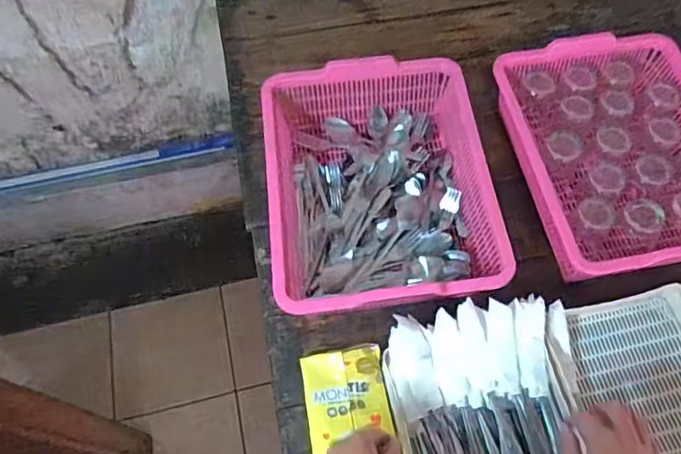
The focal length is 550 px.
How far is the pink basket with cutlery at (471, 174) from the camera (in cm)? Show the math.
Edge pixels: (388, 56), (388, 306)
True size ≈ 37.2 cm
Apparent size = 306 − 56 = 250 px
Distance = focal length × true size ÷ apparent size = 550 × 37.2 ÷ 250 = 81.8 cm
